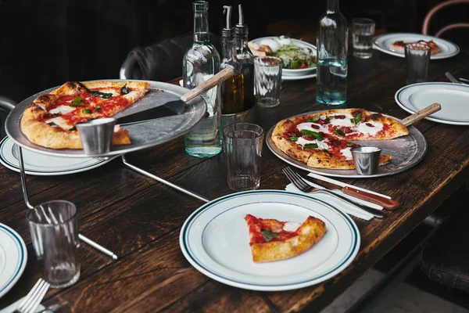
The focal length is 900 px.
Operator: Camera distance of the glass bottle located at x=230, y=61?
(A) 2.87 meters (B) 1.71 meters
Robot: B
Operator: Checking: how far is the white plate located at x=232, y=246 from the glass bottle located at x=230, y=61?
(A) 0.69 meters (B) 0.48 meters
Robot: B
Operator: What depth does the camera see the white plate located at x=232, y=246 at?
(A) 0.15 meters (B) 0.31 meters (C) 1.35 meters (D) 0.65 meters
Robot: C
